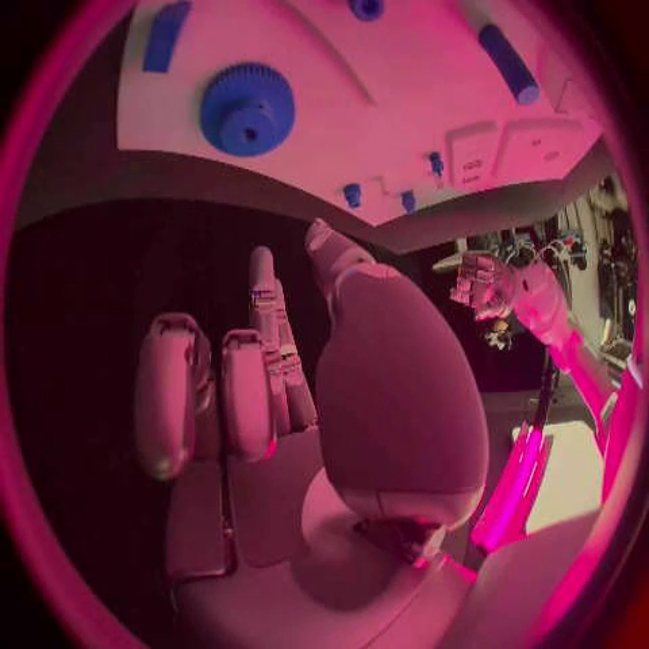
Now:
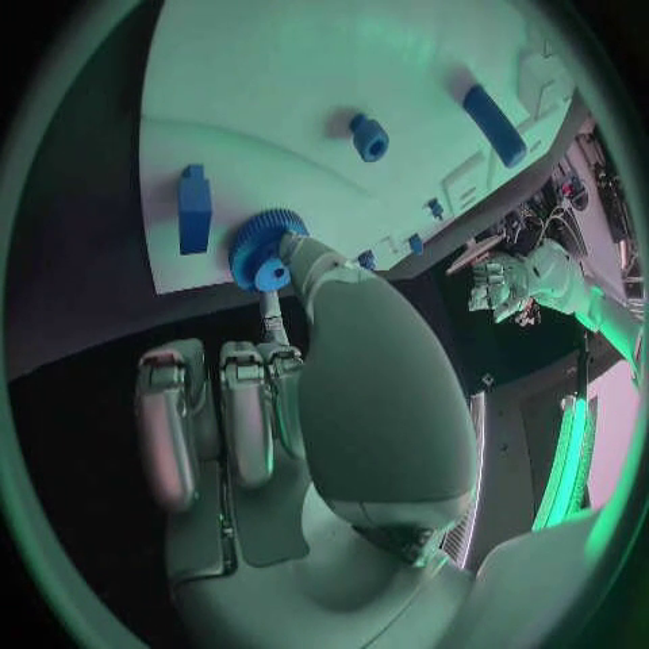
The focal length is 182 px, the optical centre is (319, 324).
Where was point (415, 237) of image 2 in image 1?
[410, 194]
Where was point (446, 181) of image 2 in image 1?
[452, 135]
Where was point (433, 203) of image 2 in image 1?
[434, 156]
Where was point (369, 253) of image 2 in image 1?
[357, 188]
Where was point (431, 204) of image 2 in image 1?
[433, 157]
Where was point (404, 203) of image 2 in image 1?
[404, 138]
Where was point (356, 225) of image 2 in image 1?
[347, 138]
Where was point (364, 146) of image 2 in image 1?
[358, 6]
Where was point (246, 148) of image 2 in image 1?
out of view
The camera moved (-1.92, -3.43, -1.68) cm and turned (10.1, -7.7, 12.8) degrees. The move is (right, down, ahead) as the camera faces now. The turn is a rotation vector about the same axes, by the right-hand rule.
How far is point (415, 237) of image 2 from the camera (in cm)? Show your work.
In image 1: (410, 194)
Lens distortion: too large to triangulate
Estimated depth: about 24.5 cm
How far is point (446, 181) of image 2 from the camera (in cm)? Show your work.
In image 1: (452, 135)
Lens distortion: too large to triangulate
Estimated depth: about 13.5 cm
